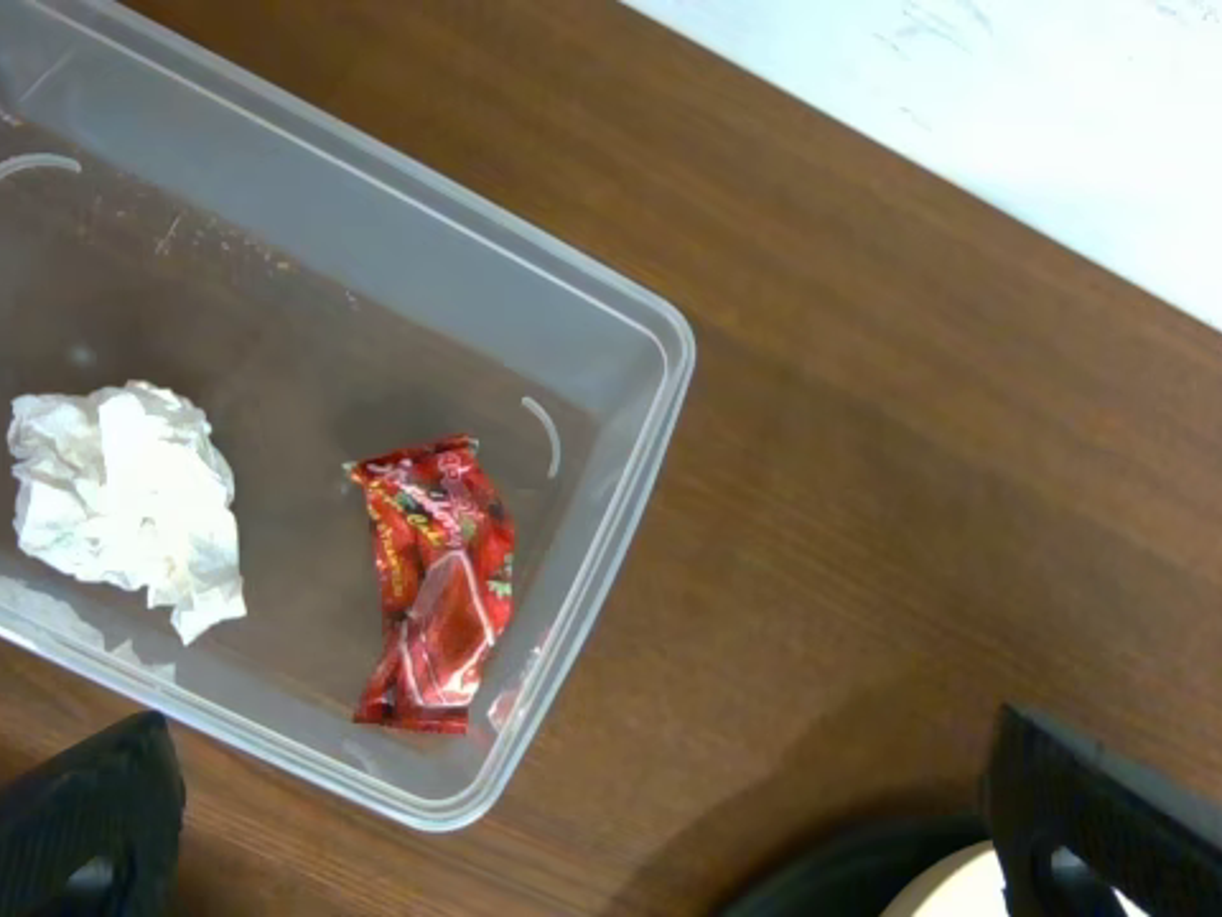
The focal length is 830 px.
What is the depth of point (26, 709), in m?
0.303
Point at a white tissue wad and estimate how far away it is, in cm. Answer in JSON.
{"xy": [123, 520], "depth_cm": 29.8}
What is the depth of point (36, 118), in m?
0.351
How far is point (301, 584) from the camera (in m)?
0.333
